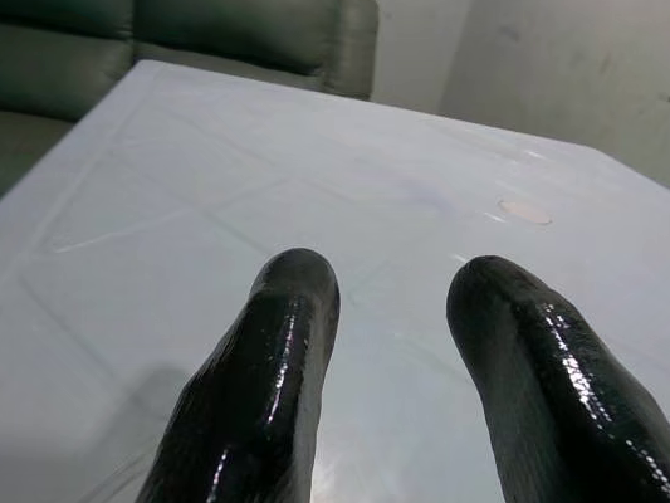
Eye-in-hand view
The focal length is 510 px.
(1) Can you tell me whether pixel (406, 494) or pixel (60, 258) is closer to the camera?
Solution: pixel (406, 494)
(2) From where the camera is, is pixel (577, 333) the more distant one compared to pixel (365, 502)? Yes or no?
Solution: no
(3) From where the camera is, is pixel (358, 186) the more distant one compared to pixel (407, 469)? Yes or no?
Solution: yes
